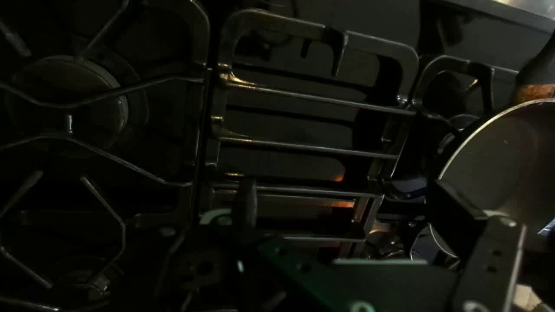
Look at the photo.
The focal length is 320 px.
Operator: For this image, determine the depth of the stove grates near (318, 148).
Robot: roughly 328 millimetres
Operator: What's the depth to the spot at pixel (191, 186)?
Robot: roughly 322 millimetres
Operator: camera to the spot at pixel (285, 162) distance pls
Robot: roughly 368 millimetres
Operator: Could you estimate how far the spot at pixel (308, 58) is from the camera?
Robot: roughly 324 millimetres
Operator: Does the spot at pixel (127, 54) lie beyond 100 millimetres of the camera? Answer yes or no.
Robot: yes
